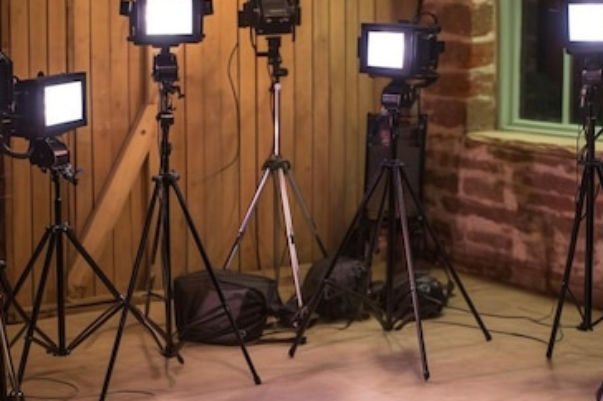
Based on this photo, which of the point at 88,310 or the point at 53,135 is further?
the point at 88,310

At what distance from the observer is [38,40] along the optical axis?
7009 millimetres

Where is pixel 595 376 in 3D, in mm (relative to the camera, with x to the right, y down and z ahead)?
(1173, 704, 6027)

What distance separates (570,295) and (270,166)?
1.57 m

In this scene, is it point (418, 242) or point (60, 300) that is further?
point (418, 242)

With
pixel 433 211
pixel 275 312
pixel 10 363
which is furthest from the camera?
pixel 433 211

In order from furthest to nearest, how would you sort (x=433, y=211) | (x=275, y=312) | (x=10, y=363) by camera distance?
(x=433, y=211) → (x=275, y=312) → (x=10, y=363)

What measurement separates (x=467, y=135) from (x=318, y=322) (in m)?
1.53

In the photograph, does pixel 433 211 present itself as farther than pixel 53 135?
Yes

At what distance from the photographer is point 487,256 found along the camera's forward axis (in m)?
7.86

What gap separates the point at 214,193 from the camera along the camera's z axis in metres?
7.73

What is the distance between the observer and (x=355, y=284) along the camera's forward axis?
6.92 metres

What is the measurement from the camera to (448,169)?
318 inches

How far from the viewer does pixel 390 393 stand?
5807 mm

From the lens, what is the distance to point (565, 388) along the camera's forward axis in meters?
5.85

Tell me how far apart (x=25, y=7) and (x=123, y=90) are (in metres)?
0.66

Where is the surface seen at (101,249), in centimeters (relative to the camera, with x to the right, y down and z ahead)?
(-96, 23, 733)

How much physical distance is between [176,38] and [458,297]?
2.13m

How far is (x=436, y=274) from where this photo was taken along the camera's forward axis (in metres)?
7.98

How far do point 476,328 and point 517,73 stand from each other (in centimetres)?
167

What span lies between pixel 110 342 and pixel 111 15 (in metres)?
1.60

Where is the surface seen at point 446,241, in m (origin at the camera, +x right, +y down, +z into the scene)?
(0.78, 0.22, 8.16)

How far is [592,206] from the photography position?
6429 millimetres
